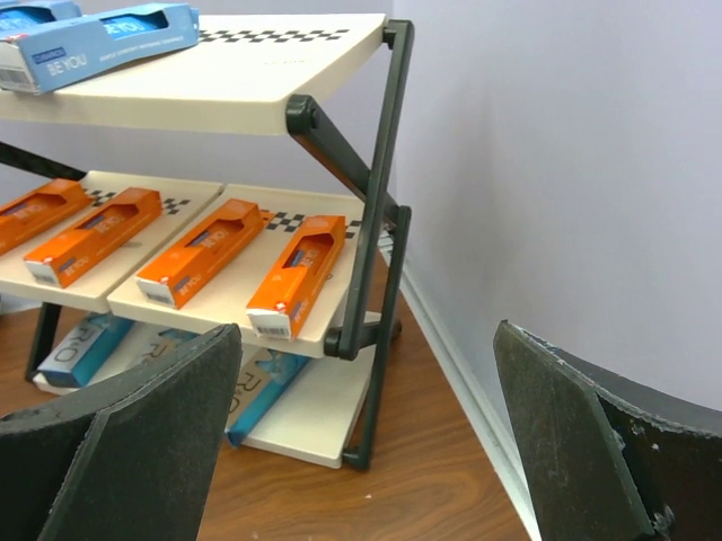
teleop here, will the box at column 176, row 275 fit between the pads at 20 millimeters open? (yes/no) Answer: no
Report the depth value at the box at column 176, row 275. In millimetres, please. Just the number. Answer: 406
